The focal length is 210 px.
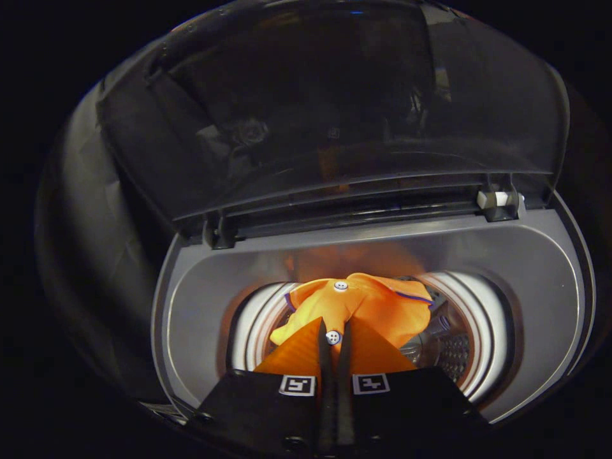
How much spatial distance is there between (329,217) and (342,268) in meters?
0.05

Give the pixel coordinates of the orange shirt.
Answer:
(361, 306)

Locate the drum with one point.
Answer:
(451, 347)

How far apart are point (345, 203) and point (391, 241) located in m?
0.04

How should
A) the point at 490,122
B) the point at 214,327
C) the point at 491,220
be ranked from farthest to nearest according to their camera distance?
the point at 214,327
the point at 491,220
the point at 490,122

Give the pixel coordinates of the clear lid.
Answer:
[330,109]

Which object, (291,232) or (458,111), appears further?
(291,232)

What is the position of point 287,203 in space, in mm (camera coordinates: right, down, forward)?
(-14, -22, 154)

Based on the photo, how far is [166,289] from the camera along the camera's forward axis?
0.17 meters

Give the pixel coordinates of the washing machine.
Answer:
(534, 280)

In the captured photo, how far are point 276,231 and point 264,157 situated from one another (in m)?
0.07

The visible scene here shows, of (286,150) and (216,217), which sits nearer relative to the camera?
(286,150)

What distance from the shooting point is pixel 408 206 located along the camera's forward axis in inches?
5.38

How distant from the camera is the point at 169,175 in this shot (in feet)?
0.48

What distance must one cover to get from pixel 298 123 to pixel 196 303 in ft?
0.64

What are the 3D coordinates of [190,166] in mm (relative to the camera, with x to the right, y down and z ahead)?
(-91, -56, 137)

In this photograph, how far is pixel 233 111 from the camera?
10.1cm

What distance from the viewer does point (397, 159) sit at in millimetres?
112

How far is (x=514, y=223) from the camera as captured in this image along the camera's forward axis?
0.09m

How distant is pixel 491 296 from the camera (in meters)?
0.13

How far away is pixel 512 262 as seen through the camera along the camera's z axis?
10.3cm

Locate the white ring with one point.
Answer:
[483, 319]
